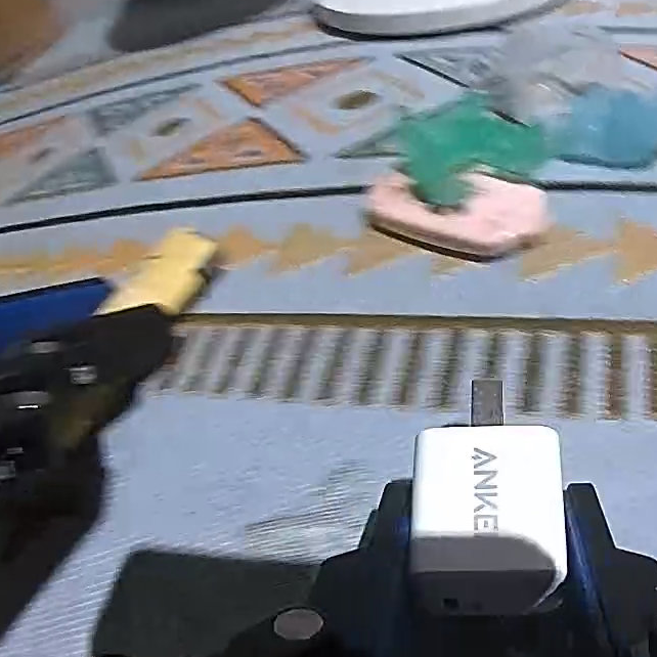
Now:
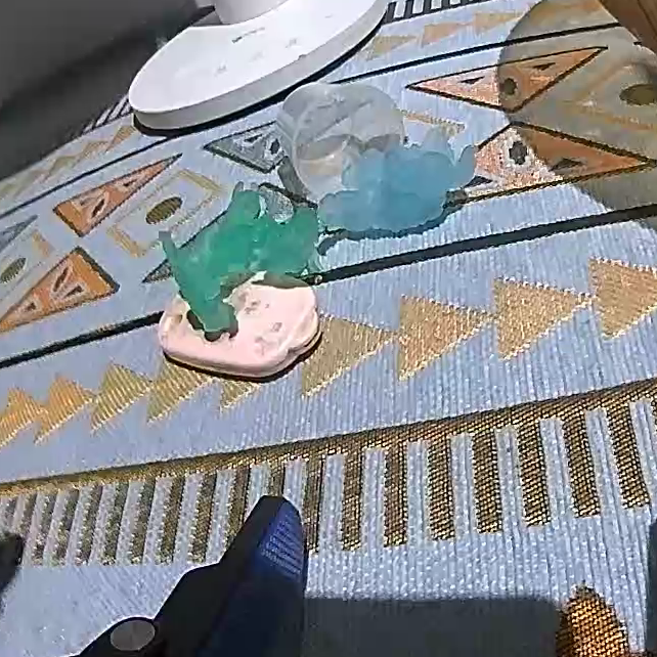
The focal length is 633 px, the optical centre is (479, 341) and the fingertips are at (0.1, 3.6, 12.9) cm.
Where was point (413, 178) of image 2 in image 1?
[638, 121]
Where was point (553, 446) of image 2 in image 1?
out of view
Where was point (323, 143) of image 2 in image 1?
[528, 77]
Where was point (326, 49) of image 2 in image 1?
out of view
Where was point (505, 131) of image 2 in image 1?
out of view
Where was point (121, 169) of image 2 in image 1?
[300, 58]
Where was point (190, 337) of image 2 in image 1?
[411, 207]
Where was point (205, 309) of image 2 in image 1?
[435, 184]
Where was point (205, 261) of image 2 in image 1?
[436, 142]
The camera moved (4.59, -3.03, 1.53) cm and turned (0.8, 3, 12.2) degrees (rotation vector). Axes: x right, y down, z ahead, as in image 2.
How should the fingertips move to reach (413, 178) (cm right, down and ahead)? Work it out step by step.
In image 1: (638, 121)
Lens distortion: significant, but it mostly cancels in the depth
Without the rotation = (638, 121) rotated by (-0.8, -3, -12.2) degrees = (555, 108)
Parallax in x = 555 - 413 = 142 px
Pixels from centre = 555 - 479 = 76 px
Depth = (focal length × move right - pixels from centre × move ahead) / parallax = (633 × 4.59 - 76 × 1.53) / 142 = (2905.47 - 116.28) / 142 = 2789.19 / 142 = 19.6 cm
Right of the camera ≈ -2.1 cm
Down from the camera ≈ -5.2 cm
Offset = (right, down, depth) - fingertips = (-2.1, -5.2, 19.6) - (0.1, 3.6, 12.9) = (-2.2, -8.8, 6.7) cm
Would the fingertips close on that exact spot? no
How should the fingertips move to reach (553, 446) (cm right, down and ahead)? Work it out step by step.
In image 1: out of view, so can't triangulate
Depth by eye ≈ 13.9 cm
Right of the camera = (x - centre x) × depth / focal length = (553 - 479) × 13.9 / 633 = 1.6 cm
Down from the camera = (y - centre y) × depth / focal length = (446 - 341) × 13.9 / 633 = 2.3 cm
Offset = (right, down, depth) - fingertips = (1.6, 2.3, 13.9) - (0.1, 3.6, 12.9) = (1.5, -1.3, 1.0) cm
Would the fingertips close on that exact spot? maybe
